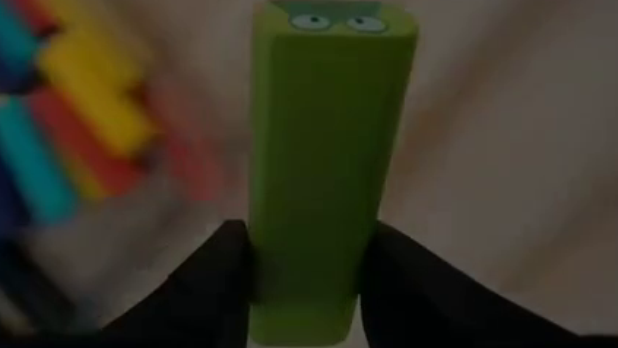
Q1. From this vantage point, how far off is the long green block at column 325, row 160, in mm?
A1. 81

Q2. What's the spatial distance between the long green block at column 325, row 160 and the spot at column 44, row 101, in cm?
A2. 23.6

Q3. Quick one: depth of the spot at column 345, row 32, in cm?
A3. 6.9

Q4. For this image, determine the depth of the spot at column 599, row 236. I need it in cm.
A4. 24.2

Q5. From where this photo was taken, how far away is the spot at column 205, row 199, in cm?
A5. 27.0

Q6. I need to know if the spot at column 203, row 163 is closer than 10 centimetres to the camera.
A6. No.

